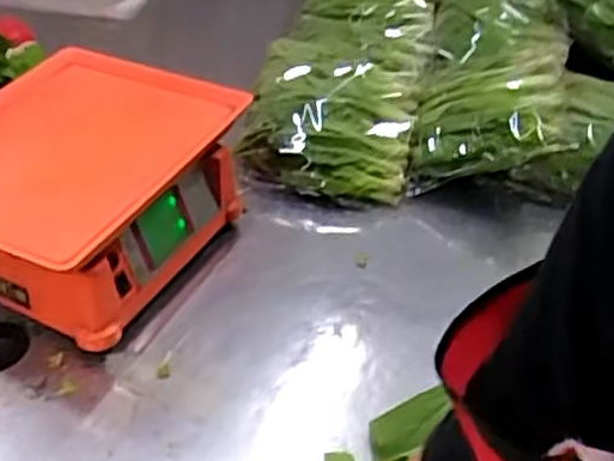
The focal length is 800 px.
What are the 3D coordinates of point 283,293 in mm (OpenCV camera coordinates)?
(-22, 58, 734)

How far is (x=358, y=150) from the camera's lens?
2.718 ft

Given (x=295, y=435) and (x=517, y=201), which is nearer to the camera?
(x=295, y=435)

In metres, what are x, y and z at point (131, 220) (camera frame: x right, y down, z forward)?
(-0.146, -0.008, 0.654)

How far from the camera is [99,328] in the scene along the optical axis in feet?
2.152

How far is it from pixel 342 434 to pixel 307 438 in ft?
0.096

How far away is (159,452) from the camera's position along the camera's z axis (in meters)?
0.608

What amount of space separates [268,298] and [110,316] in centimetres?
14.7

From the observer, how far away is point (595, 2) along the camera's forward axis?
97.6cm

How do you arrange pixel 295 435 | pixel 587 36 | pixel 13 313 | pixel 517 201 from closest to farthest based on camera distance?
pixel 295 435
pixel 13 313
pixel 517 201
pixel 587 36

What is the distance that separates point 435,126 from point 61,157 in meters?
0.385

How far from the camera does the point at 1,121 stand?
2.432 feet

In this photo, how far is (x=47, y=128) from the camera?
0.755m

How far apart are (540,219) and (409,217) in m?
0.139

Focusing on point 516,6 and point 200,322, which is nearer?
point 200,322

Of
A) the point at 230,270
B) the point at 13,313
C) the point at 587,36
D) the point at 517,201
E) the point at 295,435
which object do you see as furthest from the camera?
the point at 587,36

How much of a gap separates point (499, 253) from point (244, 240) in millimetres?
268

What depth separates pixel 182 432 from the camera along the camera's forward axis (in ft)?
2.043

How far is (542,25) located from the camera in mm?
948

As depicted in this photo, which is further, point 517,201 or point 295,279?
point 517,201

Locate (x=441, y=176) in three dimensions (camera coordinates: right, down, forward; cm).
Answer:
(13.8, -5.6, 83.5)

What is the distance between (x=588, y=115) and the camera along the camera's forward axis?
33.16 inches

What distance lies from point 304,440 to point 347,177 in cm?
29.9
